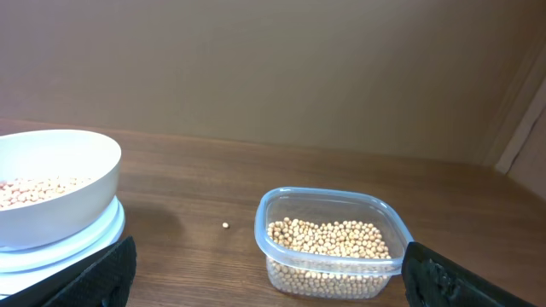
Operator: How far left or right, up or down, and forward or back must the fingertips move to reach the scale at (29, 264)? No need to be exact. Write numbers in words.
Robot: Left two hundred twenty millimetres, down one hundred twenty-five millimetres, forward one hundred twelve millimetres
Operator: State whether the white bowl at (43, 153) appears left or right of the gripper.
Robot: Left
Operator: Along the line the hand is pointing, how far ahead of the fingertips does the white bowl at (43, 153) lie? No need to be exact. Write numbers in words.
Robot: Two hundred forty millimetres
